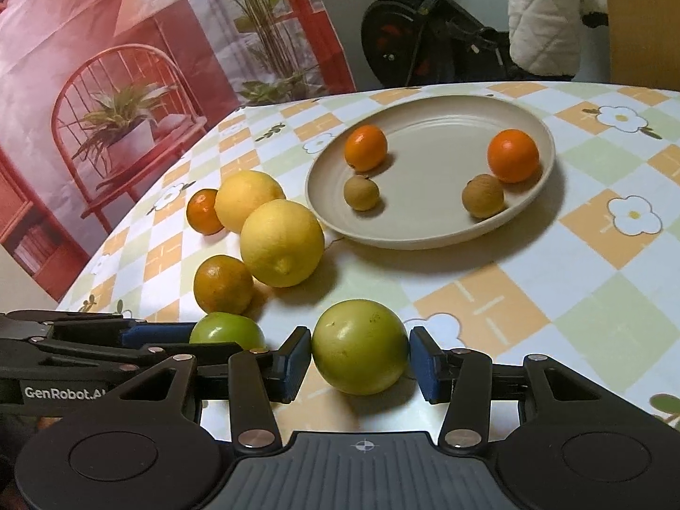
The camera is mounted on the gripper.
Input: From the viewpoint of someone standing in front of the camera but facing toward the lens, on which side, right or left, does the lemon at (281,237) sit relative to the dark orange at (513,153)?
A: right
B: left
Output: A
Input: Printed on a clear overhead transparency and flipped over, which side of the dark orange at (513,153) would the lemon show up on, left or right?
A: right
B: left
Output: A
